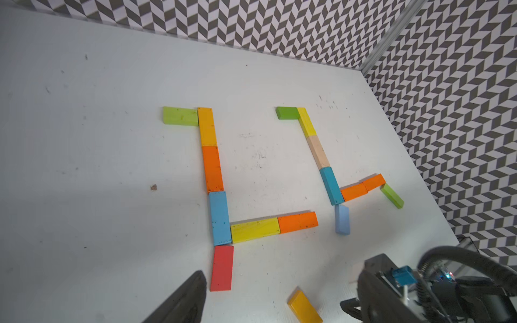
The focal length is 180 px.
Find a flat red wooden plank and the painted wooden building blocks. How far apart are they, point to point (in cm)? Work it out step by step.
Flat red wooden plank: pixel (221, 268), depth ≈ 28.4 cm
Painted wooden building blocks: pixel (213, 167), depth ≈ 34.1 cm
Difference across the image ≈ 15.2 cm
Depth difference = 34.1 − 28.4 = 5.7 cm
Distance = √(difference across the image² + depth difference²) = √(15.2² + 5.7²) = 16.2 cm
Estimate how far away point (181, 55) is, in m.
0.439
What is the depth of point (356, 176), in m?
0.504
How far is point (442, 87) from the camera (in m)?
0.609
